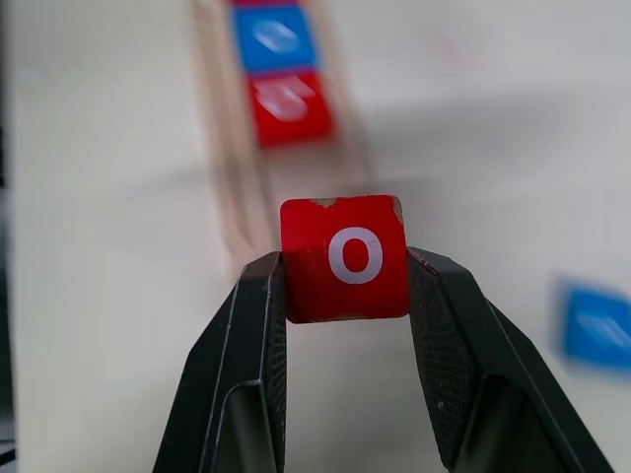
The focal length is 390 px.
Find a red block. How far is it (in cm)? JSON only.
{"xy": [345, 251], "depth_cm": 9.6}
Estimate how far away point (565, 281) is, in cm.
15.8
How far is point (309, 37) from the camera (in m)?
0.159
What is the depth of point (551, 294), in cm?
15.6
